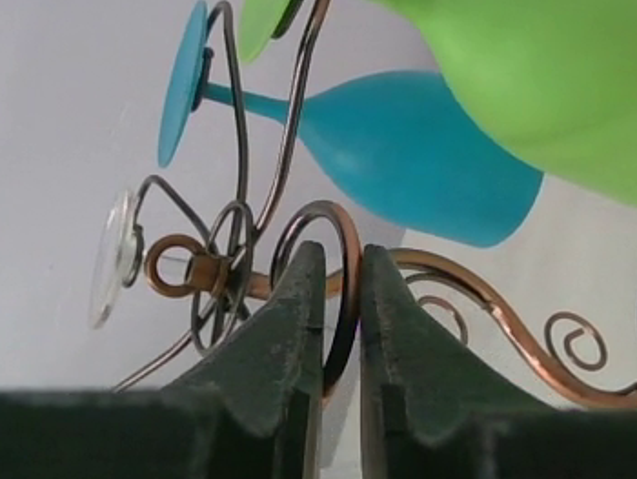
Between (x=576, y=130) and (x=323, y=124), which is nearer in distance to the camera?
(x=576, y=130)

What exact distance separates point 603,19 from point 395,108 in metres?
0.115

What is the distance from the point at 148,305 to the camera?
2.658 ft

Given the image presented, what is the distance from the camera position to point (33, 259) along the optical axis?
2.498 ft

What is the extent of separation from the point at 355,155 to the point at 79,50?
1.654ft

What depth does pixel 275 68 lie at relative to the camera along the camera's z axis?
0.796m

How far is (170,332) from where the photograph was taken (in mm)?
824

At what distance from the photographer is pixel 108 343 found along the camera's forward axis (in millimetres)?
804

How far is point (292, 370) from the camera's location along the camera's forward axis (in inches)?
3.37

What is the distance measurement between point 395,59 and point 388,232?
208 millimetres

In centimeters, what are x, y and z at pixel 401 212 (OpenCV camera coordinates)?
(4.1, -1.4, 34.5)

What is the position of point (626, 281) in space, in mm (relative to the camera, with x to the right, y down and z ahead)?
(219, 30, 497)

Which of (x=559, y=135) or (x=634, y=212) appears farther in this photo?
(x=634, y=212)

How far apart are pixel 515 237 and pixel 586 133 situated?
1.295 feet

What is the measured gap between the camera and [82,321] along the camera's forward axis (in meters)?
0.791

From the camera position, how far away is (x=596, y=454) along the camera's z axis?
0.109 feet

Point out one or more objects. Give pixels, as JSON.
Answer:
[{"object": "green glass", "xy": [585, 73]}, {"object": "blue glass", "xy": [403, 153]}]

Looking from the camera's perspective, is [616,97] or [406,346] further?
[616,97]
